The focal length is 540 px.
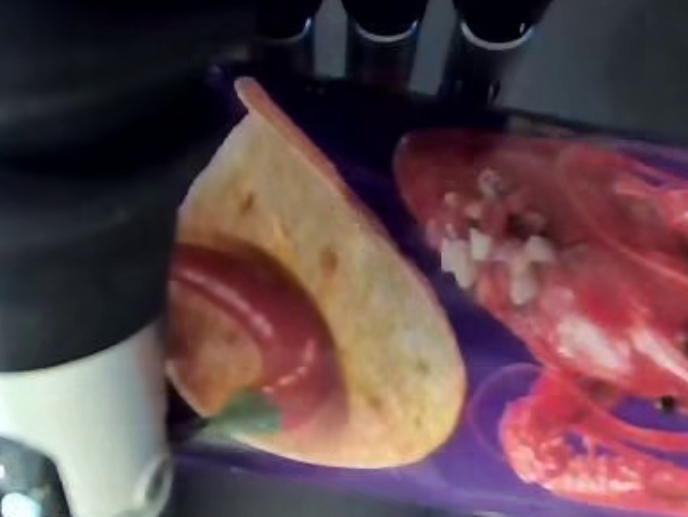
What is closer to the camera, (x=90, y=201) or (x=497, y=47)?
(x=90, y=201)

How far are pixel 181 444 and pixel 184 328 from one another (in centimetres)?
1.9

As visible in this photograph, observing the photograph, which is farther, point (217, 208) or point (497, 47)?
point (497, 47)

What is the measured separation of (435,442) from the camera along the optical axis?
91 mm

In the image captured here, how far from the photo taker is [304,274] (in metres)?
0.085

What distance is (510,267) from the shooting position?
88 mm

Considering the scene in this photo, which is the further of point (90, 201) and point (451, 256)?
point (451, 256)

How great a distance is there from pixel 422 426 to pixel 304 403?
0.065 feet

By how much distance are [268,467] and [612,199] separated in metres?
0.070

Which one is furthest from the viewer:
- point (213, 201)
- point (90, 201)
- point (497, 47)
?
point (497, 47)

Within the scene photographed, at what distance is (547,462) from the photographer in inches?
3.68

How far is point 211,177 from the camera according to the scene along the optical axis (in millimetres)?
83

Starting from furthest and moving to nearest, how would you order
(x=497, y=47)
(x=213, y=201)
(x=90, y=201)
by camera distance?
(x=497, y=47) > (x=213, y=201) > (x=90, y=201)

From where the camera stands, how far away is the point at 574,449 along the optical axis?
9.3cm

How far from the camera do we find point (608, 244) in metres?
0.091

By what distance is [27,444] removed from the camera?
62 millimetres

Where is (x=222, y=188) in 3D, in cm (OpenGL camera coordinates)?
(-1.9, 1.1, -8.3)

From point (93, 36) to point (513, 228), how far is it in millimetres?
67

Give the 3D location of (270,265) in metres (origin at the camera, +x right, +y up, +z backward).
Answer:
(-0.012, -0.001, -0.084)

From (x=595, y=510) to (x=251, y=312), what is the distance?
67 mm

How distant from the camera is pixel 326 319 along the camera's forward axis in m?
0.086

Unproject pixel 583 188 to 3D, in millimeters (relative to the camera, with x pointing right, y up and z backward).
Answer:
(38, 11, -91)

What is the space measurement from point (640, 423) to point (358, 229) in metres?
0.055
